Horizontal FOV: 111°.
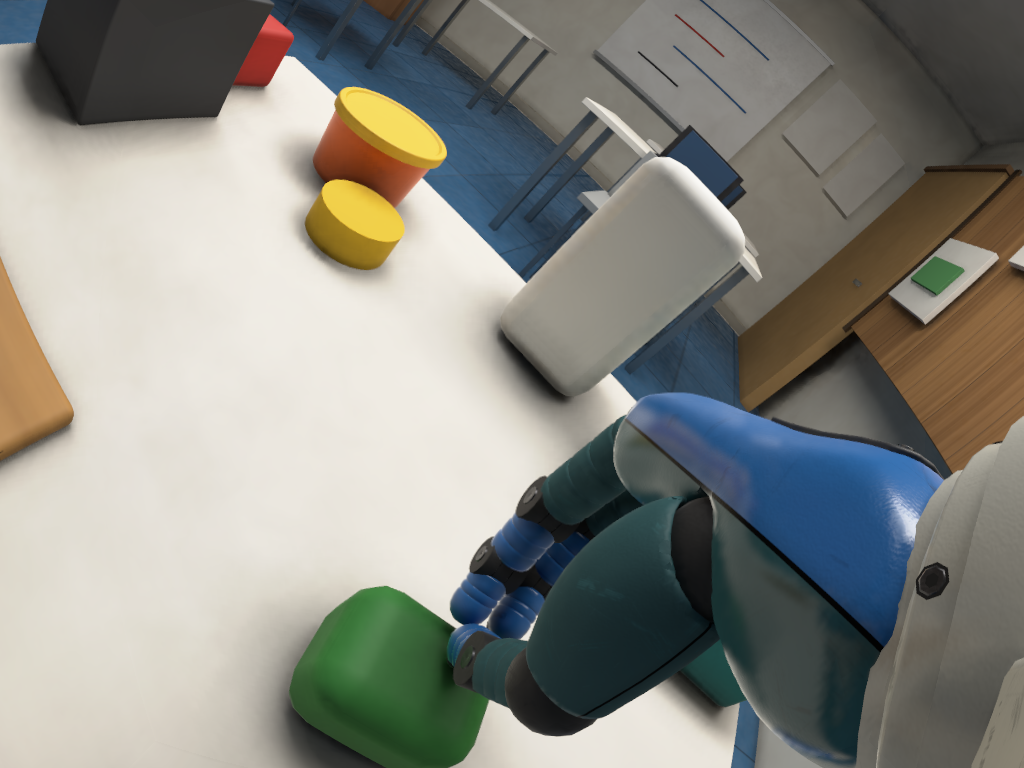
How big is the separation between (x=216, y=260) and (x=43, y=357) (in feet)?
0.393

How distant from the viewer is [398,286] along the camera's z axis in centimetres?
34.7

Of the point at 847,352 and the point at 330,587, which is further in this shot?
the point at 847,352

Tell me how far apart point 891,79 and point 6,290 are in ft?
18.089

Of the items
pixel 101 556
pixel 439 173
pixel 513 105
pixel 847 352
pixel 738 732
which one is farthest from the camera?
pixel 513 105

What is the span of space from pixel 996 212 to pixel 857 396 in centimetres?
137.6

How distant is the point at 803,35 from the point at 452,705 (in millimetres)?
5264

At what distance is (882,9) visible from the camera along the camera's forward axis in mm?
2947

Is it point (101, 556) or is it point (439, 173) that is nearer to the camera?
point (101, 556)

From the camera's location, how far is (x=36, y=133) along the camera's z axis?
0.643ft

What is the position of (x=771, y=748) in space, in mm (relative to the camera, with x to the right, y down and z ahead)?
(801, 1125, 1219)

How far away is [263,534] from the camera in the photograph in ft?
0.606

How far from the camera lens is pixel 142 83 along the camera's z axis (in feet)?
0.789

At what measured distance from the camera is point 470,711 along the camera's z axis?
0.474 ft

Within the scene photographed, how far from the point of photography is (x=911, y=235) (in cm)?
278.8

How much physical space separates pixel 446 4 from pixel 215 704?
6.130 metres

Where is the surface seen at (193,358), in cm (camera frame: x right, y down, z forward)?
(-14.3, -1.1, 20.8)

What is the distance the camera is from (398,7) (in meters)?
4.038

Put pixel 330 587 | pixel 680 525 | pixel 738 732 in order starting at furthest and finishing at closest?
pixel 738 732 → pixel 330 587 → pixel 680 525

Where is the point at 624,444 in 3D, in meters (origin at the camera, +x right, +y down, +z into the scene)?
(0.026, 0.014, 0.121)

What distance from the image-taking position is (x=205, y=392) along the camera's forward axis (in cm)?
20.3

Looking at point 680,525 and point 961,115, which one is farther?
point 961,115

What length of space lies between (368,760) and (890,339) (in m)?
2.809
